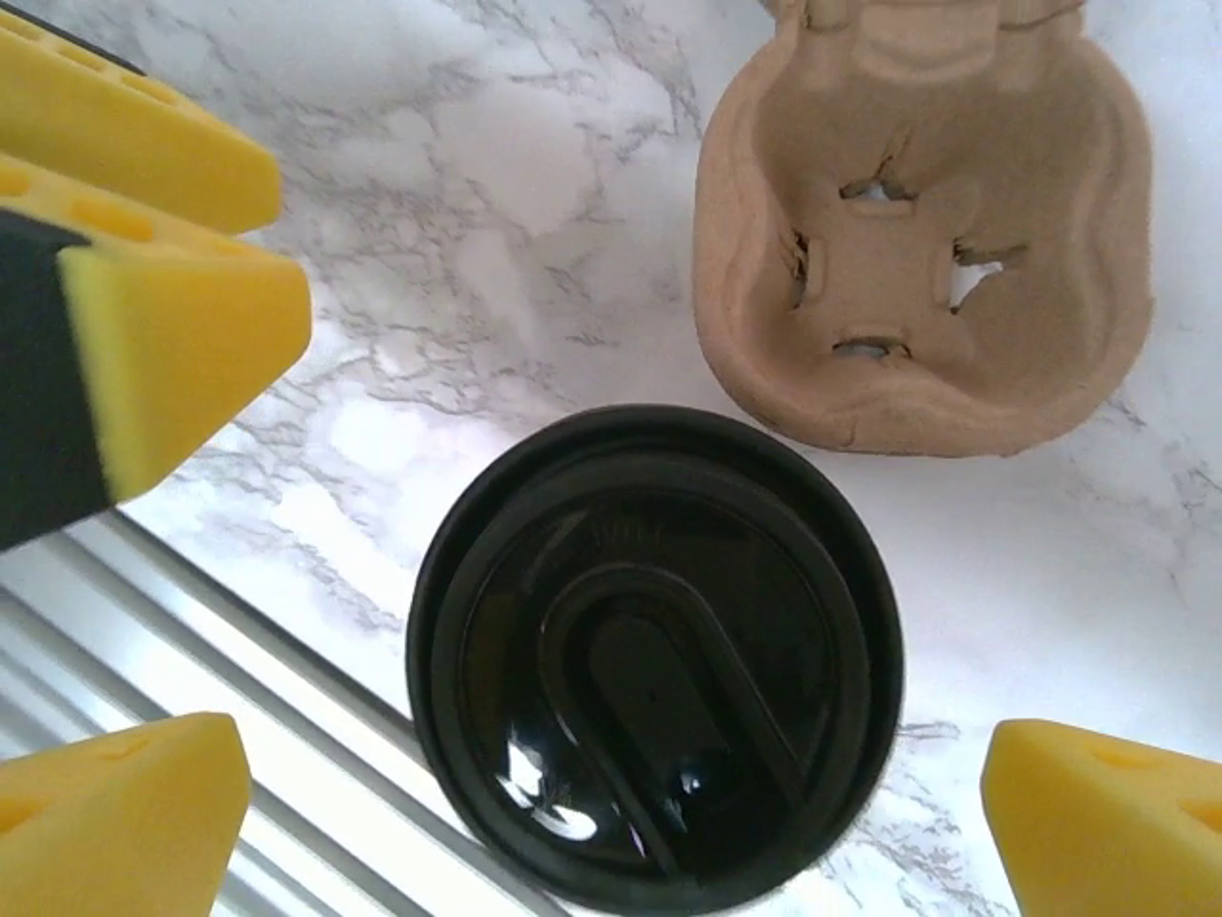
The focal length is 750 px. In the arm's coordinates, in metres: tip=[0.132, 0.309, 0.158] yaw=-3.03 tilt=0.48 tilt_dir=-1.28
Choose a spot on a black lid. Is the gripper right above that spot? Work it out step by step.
Black lid: at (655, 654)
Spot straight below the gripper: (631, 698)
Offset right in the picture ≈ 0.004 m
Offset up in the picture ≈ 0.007 m
Picture right, in the arm's axes = (cos(yaw), sin(yaw)) = (cos(-3.03), sin(-3.03)) = (-0.994, -0.111)
Picture up, in the arm's axes = (-sin(yaw), cos(yaw)) = (0.111, -0.994)
Move = offset right · picture right + offset up · picture up = 0.004 · (-0.994, -0.111) + 0.007 · (0.111, -0.994) = (-0.003, -0.007) m
New position = tip + move = (0.132, 0.309) + (-0.003, -0.007) = (0.129, 0.302) m
Length of the move = √((-0.003)² + (-0.007)²) = 0.008 m
Lined up (within 0.02 m)? 0.008 < 0.02, so yes
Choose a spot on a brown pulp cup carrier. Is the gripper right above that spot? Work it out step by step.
Brown pulp cup carrier: at (898, 144)
Spot straight below the gripper: (631, 698)
Offset right in the picture ≈ 0.066 m
Offset up in the picture ≈ 0.126 m
Picture right, in the arm's axes = (cos(yaw), sin(yaw)) = (cos(-3.03), sin(-3.03)) = (-0.994, -0.111)
Picture up, in the arm's axes = (-sin(yaw), cos(yaw)) = (0.111, -0.994)
Move = offset right · picture right + offset up · picture up = 0.066 · (-0.994, -0.111) + 0.126 · (0.111, -0.994) = (-0.052, -0.133) m
New position = tip + move = (0.132, 0.309) + (-0.052, -0.133) = (0.080, 0.176) m
Length of the move = √((-0.052)² + (-0.133)²) = 0.143 m
Lined up (within 0.02 m)? 0.143 ≥ 0.02, so no
